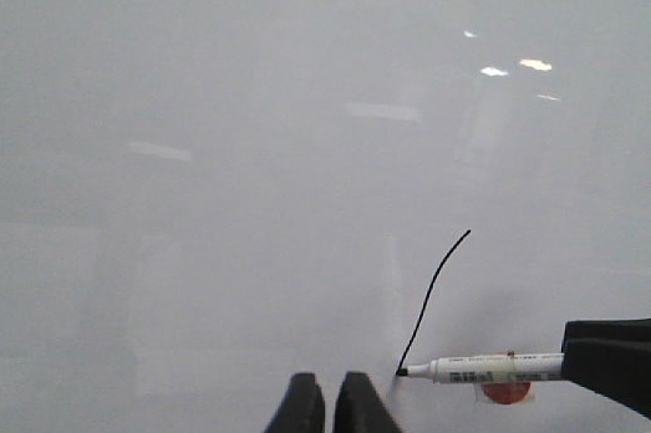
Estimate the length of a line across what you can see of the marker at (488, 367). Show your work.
Real size ≈ 9.4 cm
Endpoints: (400, 371), (560, 365)
Size in the image = sqrt((560 - 400)^2 + (371 - 365)^2) = 160 px
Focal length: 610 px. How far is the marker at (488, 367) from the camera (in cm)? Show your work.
Distance = focal length * real size / size in the image = 610 * 9.4 / 160 = 35.8 cm
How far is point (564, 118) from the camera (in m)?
0.39
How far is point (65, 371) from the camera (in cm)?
24.9
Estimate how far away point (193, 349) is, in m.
0.28
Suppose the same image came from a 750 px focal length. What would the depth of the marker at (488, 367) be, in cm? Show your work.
Distance = focal length * real size / size in the image = 750 * 9.4 / 160 = 44.1 cm
